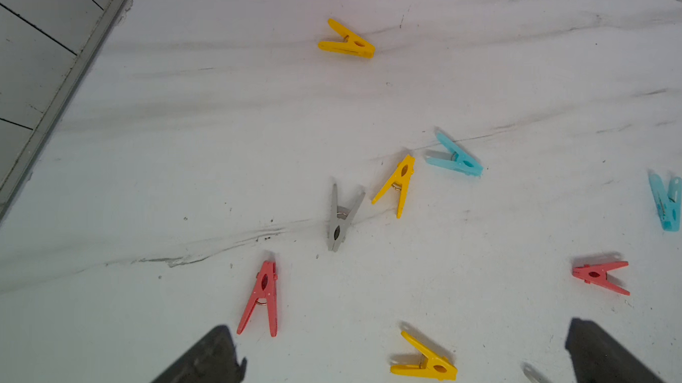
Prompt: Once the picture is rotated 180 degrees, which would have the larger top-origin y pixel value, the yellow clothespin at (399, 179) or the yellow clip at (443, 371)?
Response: the yellow clothespin

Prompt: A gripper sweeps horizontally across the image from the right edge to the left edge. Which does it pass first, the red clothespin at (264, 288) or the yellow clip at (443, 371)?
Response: the yellow clip

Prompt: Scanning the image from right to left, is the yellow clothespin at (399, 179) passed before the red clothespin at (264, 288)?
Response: yes

